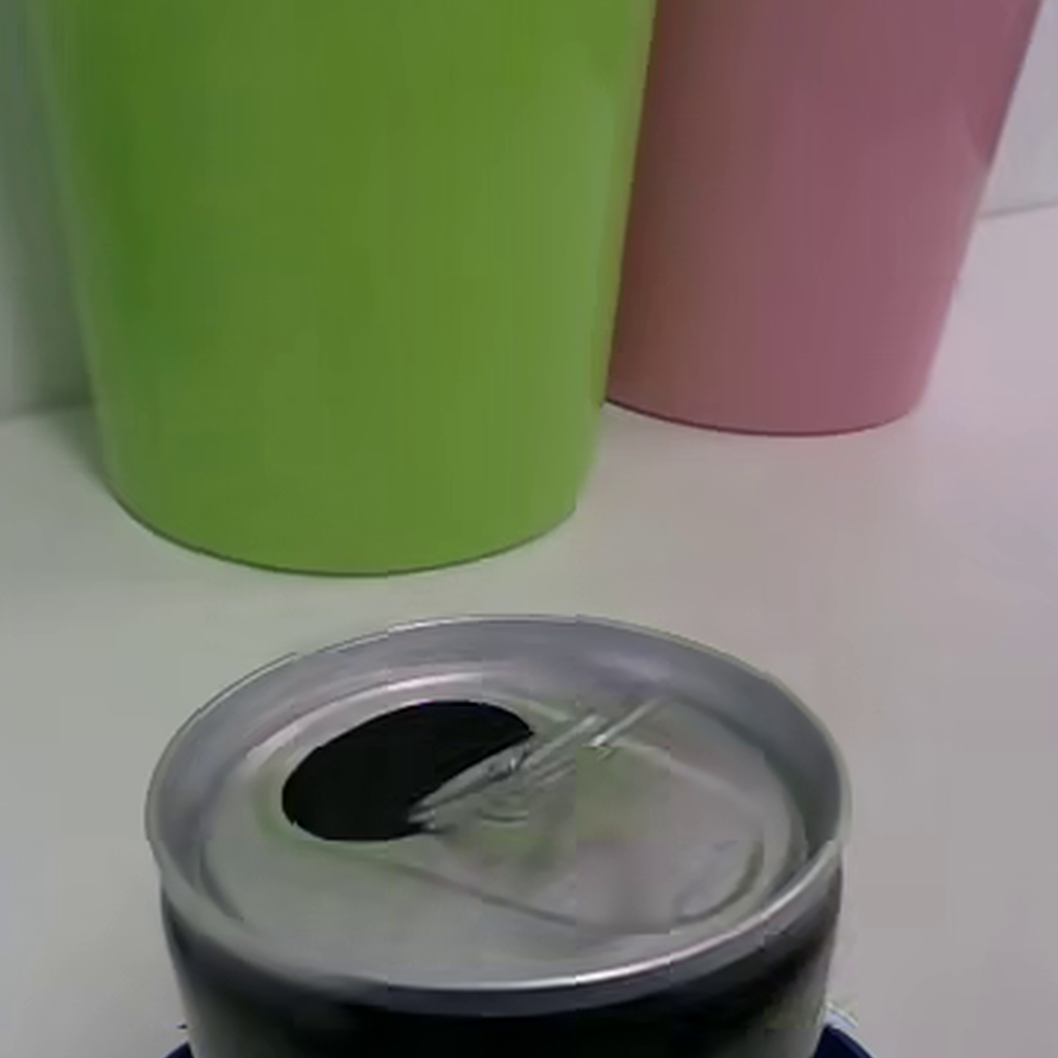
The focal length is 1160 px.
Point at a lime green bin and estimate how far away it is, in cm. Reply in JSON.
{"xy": [345, 107], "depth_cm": 23.8}
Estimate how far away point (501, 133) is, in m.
0.252
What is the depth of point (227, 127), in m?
0.241
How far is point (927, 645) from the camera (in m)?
0.299
